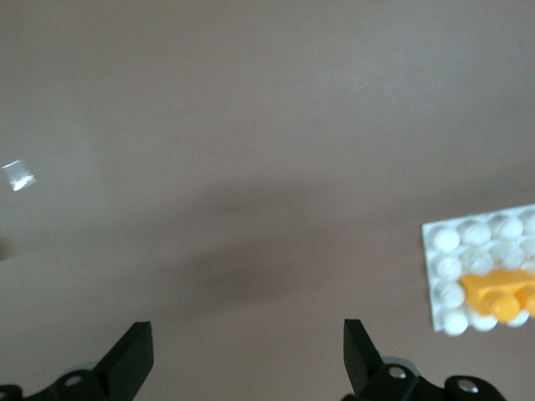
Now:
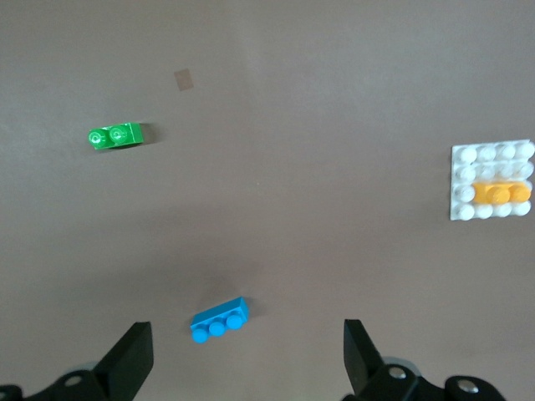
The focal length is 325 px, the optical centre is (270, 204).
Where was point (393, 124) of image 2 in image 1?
[324, 203]
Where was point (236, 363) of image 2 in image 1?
out of view
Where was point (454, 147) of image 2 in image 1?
[425, 226]
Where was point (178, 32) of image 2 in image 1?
out of view
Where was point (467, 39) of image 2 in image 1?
[422, 64]
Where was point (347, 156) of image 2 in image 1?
[262, 255]
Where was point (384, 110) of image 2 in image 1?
[307, 184]
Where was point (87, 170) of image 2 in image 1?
out of view
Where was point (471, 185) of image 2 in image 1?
[458, 282]
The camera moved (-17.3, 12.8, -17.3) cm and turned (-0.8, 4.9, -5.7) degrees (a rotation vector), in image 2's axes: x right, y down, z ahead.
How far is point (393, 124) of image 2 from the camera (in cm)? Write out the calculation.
Same point in image 1: (324, 203)
Lens distortion: small
Corrected for the turn = (324, 203) rotated by (0.8, -4.9, 5.7) degrees = (296, 202)
Parallax in x = 296 - 393 = -97 px
Pixels from centre = 296 - 270 = 26 px
Depth = (focal length * move right - pixels from centre * move ahead) / parallax = (325 * (-17.3) - 26 * (-17.3)) / (-97) = (-5622.5 - (-449.8)) / (-97) = -5172.7 / (-97) = 53.3 cm
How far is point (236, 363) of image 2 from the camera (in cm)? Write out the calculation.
Same point in image 1: out of view, so can't triangulate
Estimated depth ~ 61.4 cm
